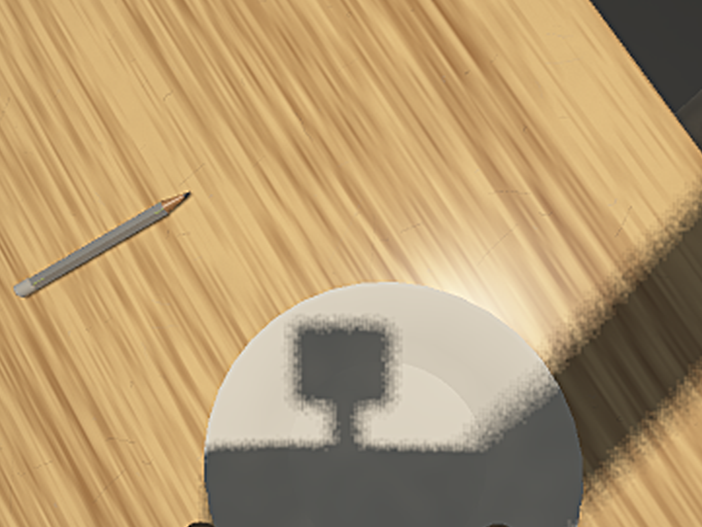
Prompt: How much is the distance from the plate seen at (387, 452) to the pencil seen at (98, 245)?
Response: about 19.9 centimeters

Prompt: What is the depth value of the plate seen at (387, 452)?
Response: about 24.4 centimeters

Prompt: Looking at this photo, what's the depth of the pencil seen at (98, 245)?
Response: about 27.9 centimeters

Prompt: How far away from the viewer does the point at (471, 298) sit?
Response: about 25.7 centimeters

Prompt: please estimate depth for the point at (376, 333)
Response: about 24.9 centimeters

Prompt: How far away does the point at (267, 152) sit from the point where this was shot?
Response: about 28.4 centimeters

Prompt: Ranking the point at (78, 207) and the point at (387, 415) by distance from the camera, which comes out farther?
Response: the point at (78, 207)

Prompt: I'd like to know the distance between the point at (78, 207) and the point at (111, 477).
Response: about 16.1 centimeters

